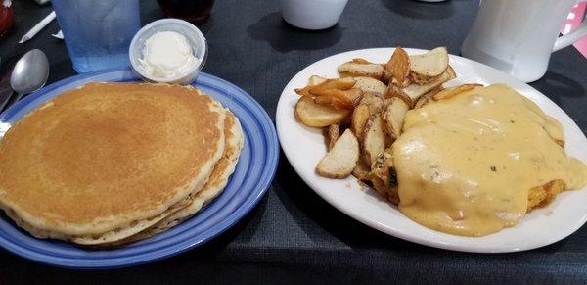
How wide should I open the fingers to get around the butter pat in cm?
Maybe 5.1 cm.

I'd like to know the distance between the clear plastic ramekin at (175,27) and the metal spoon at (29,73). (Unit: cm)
Close to 13.3 cm.

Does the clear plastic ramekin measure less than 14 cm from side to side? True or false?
True

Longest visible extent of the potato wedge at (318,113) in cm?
It's 4.1 cm long.

